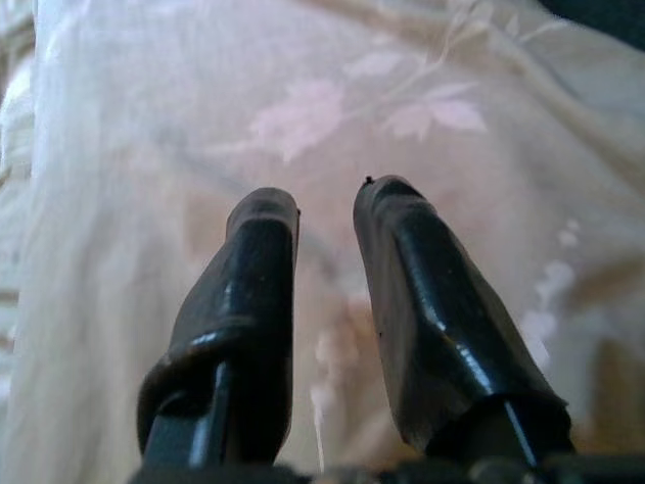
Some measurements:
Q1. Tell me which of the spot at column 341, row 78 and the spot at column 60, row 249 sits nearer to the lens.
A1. The spot at column 60, row 249 sits closer.

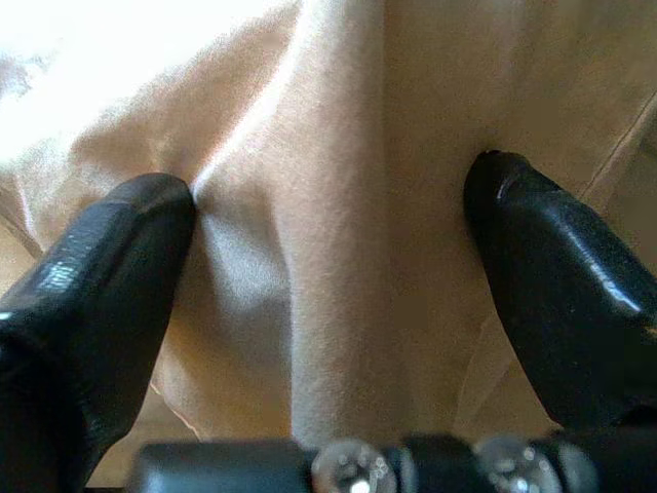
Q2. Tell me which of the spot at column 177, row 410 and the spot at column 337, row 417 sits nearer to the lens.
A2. The spot at column 337, row 417 sits closer.

